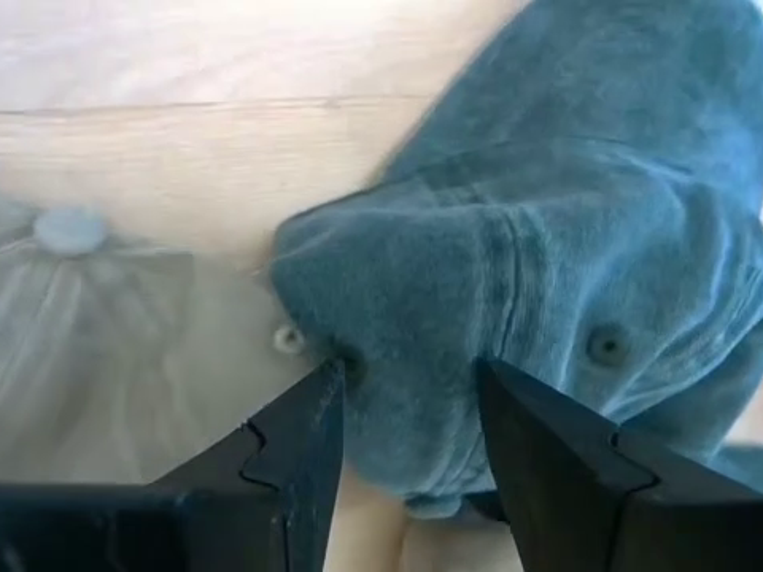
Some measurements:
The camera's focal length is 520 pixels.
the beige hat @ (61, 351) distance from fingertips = 9 cm
